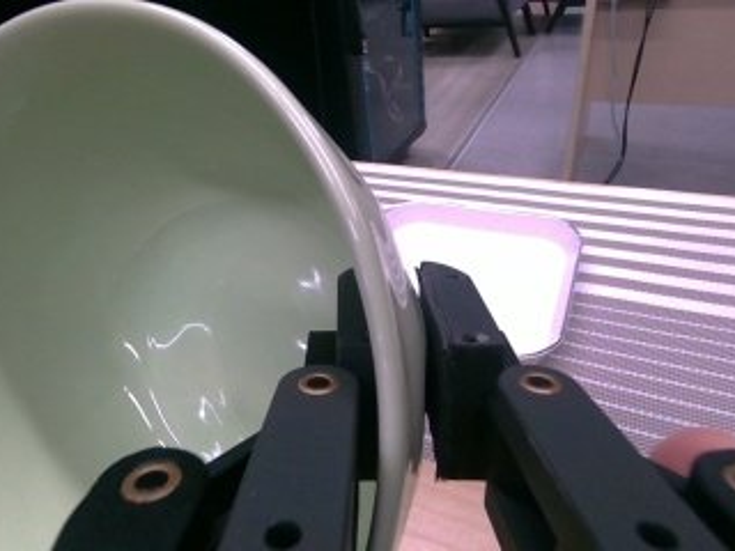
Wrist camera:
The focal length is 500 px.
At what distance from the camera does the white square tray appear? Write "unknown" for anything that's not in the picture.
=> It's 35.2cm away.
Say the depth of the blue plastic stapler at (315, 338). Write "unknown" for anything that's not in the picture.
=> unknown
Find a striped grey placemat and give the pixel. Write "unknown" for anything that's not in the picture.
=> (701, 299)
